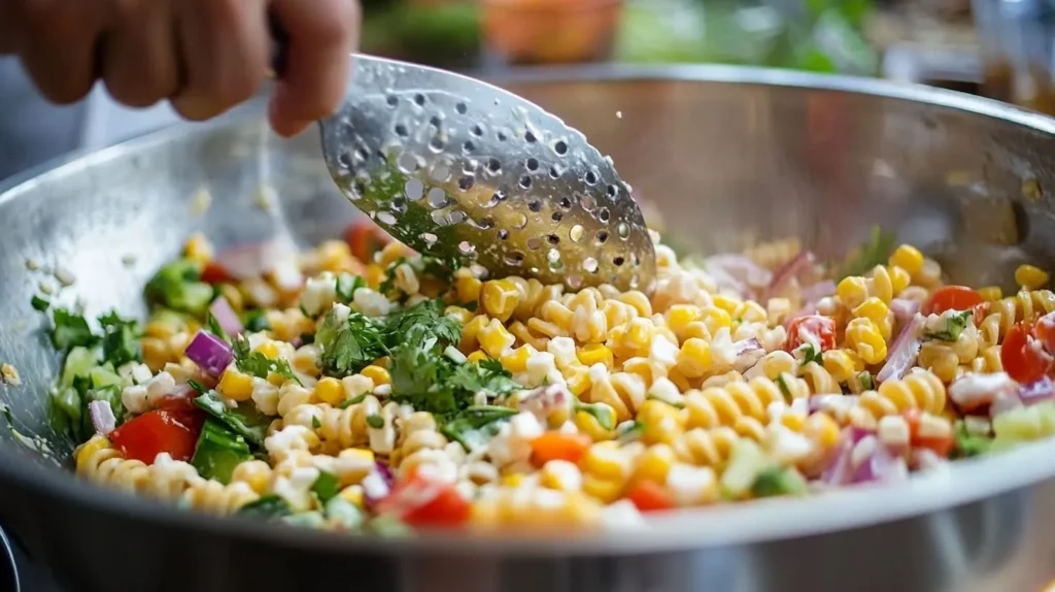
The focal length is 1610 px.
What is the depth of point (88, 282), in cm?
61.0
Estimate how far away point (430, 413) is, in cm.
50.8
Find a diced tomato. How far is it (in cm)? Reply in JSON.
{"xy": [159, 435], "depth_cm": 53.3}
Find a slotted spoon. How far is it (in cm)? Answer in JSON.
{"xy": [484, 177], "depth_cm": 55.2}
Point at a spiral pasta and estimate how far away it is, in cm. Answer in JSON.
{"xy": [907, 395], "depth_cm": 49.5}
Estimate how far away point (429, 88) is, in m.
0.56
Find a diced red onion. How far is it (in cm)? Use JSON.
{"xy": [903, 352], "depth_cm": 54.0}
